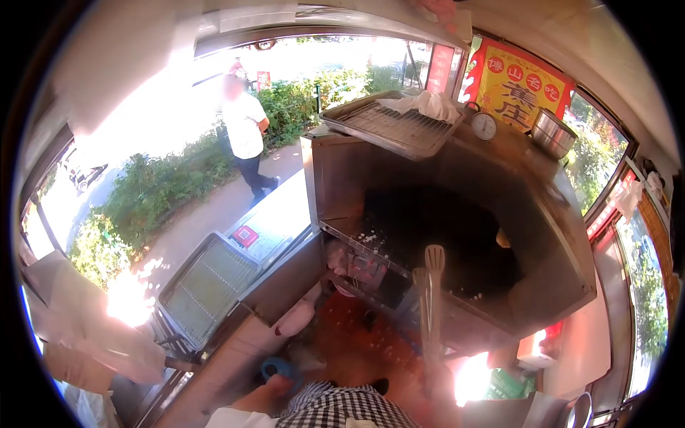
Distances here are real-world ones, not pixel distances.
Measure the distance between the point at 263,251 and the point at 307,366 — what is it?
0.827 metres

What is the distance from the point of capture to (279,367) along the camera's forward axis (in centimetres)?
93.0

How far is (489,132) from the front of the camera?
23.61 inches

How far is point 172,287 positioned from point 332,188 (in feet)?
2.687

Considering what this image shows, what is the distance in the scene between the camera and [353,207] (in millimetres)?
782

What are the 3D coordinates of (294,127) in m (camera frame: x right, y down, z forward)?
(-1.256, -2.198, 4.395)

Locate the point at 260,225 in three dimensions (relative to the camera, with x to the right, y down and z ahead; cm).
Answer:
(-42.8, -0.8, 97.9)

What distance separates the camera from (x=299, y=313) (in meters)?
1.025

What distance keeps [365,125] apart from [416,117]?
0.211m

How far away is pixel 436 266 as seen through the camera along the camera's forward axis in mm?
430

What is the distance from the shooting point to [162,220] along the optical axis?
8.082ft

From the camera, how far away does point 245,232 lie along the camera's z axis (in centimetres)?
93.2

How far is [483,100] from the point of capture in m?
1.191

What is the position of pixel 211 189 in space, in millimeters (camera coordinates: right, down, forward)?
(-2279, -597, 3014)

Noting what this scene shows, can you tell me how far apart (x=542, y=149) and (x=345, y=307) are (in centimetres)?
148.1

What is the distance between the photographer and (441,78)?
4.235 feet
